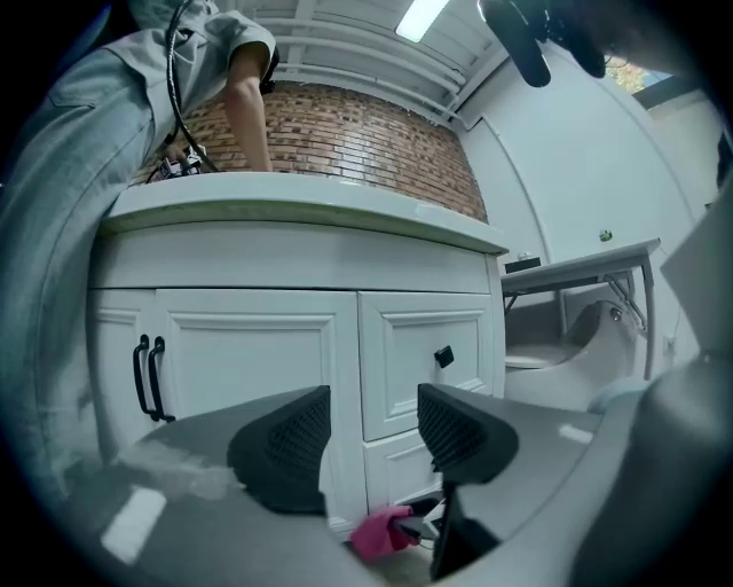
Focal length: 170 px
Taking depth into account, point 322,295 and point 471,234 are 27.6 centimetres apart.
Measured from the camera, the closer of point 322,295 and point 471,234 is point 322,295.
The real-world distance between point 302,240 and point 489,272 is approximately 37.2 centimetres.
The distance of point 238,185 from point 367,210 is about 16.7 centimetres.
Of point 367,210 and point 489,272, the lower depth value goes to point 367,210.
The camera is separated from point 302,240 by 22.0 centimetres.
